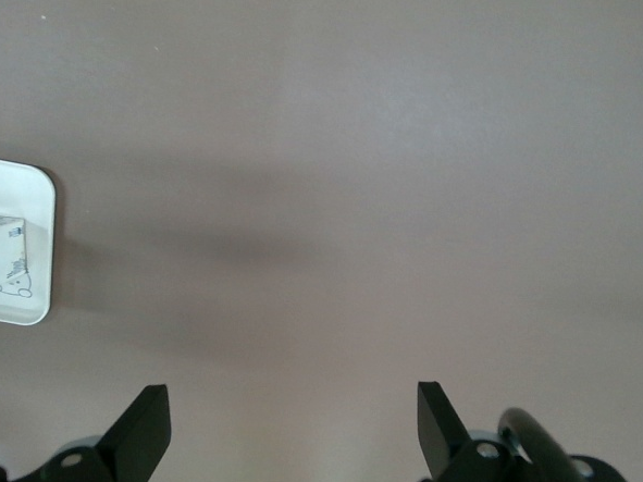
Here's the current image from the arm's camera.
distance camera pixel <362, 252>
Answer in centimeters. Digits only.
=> 54.6
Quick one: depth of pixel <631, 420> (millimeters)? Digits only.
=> 594
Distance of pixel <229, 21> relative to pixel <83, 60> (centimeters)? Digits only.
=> 18.3
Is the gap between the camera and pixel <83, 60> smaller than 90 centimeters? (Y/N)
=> Y
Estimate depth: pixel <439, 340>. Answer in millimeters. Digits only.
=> 572
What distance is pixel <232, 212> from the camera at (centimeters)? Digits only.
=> 53.8
